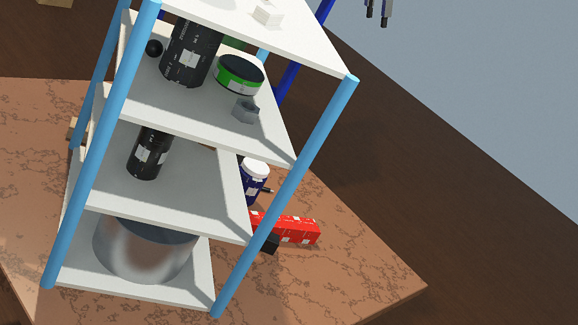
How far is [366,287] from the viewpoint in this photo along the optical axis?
1.264m

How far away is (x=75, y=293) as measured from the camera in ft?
2.923

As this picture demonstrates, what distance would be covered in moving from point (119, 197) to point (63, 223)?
8.6 cm

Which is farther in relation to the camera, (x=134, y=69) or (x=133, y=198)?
(x=133, y=198)

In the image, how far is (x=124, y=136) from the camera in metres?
0.995

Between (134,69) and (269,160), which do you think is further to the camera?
(269,160)

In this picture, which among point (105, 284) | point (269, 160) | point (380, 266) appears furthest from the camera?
point (380, 266)

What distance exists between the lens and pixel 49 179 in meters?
1.073

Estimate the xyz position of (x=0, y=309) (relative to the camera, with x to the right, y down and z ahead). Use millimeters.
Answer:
(-868, 442, 1733)

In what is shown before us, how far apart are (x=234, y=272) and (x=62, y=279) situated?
0.266 metres

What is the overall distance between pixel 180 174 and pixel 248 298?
0.267 metres

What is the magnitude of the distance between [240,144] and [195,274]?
32.8cm

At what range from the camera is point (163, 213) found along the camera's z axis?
2.867ft

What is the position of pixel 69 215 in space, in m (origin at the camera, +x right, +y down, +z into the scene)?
(-0.306, 0.074, 0.804)

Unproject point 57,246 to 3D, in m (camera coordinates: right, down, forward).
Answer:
(-0.336, 0.122, 0.832)

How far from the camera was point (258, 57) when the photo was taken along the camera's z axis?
1142 mm

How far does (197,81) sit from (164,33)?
19.2 cm

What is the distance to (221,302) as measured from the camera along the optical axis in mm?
965

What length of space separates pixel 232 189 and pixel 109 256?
23.5 cm

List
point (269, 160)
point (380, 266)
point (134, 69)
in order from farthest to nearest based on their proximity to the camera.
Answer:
point (380, 266) → point (269, 160) → point (134, 69)

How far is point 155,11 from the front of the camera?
665 millimetres

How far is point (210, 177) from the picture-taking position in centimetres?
101.5
